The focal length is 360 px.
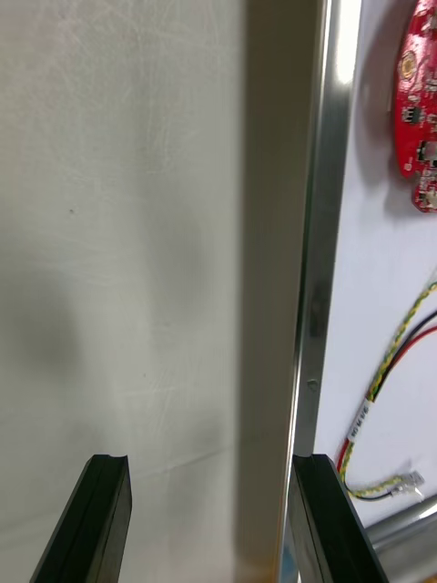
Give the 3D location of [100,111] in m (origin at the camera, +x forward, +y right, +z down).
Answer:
(0.101, -0.031, -0.051)

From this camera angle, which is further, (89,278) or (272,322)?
(272,322)

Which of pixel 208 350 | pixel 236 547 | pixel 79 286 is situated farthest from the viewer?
pixel 236 547

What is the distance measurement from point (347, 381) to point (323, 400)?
1.6cm

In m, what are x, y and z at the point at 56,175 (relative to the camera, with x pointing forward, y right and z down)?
(0.103, -0.044, -0.033)

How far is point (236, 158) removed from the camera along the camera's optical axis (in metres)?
0.121

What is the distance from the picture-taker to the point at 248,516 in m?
0.186

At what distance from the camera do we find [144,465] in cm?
14.9

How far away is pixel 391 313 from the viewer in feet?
0.572

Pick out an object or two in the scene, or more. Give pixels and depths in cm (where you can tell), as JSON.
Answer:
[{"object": "tray", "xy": [311, 273], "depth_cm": 10.8}, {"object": "cable", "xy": [387, 370]}]

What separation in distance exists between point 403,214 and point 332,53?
3.60 inches

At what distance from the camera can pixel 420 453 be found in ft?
0.755

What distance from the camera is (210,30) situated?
0.346ft

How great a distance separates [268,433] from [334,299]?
0.231 feet

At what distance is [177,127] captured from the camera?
111 millimetres

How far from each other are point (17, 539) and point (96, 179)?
0.454 feet

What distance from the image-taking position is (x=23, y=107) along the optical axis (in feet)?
0.310

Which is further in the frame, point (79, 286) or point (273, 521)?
point (273, 521)
